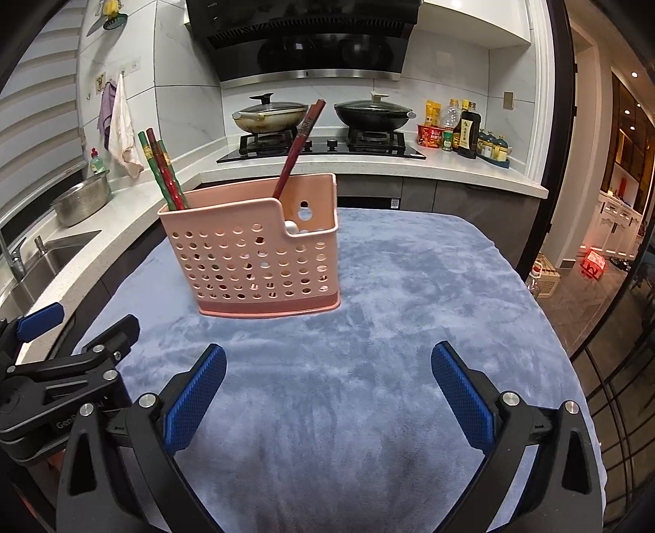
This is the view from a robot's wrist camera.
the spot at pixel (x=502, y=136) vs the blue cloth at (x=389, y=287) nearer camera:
the blue cloth at (x=389, y=287)
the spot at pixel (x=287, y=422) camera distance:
0.191 m
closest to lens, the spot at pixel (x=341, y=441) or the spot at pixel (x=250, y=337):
the spot at pixel (x=341, y=441)
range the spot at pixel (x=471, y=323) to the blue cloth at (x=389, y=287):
0.114 m
